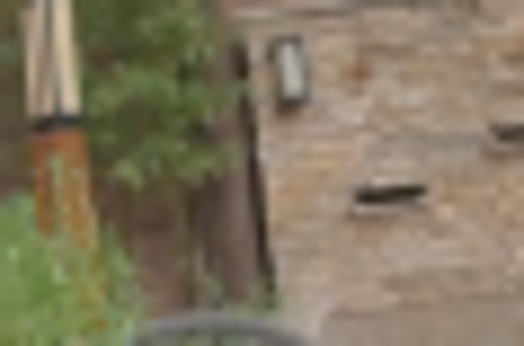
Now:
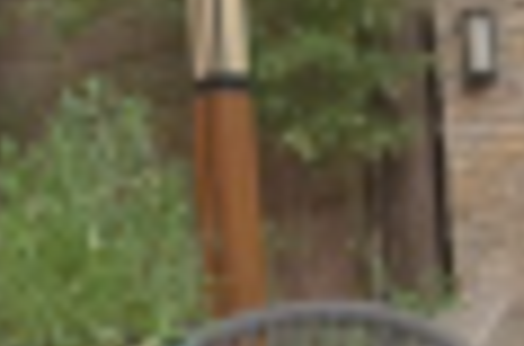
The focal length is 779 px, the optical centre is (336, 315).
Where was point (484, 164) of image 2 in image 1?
[297, 181]
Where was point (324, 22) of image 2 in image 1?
[147, 58]
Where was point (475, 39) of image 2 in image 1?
[286, 66]
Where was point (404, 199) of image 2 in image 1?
[225, 219]
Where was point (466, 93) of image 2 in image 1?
[278, 116]
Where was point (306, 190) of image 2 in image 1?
[134, 216]
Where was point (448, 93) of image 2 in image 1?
[262, 117]
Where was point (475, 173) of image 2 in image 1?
[289, 189]
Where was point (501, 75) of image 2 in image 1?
[312, 97]
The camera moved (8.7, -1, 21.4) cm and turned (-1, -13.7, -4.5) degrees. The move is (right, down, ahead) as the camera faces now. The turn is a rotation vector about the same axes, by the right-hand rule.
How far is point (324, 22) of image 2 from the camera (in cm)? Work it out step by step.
In image 1: (147, 58)
Lens distortion: too large to triangulate
Depth ≈ 267.4 cm
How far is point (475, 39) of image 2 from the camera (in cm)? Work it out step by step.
In image 1: (286, 66)
Lens distortion: too large to triangulate
Depth ≈ 306.7 cm
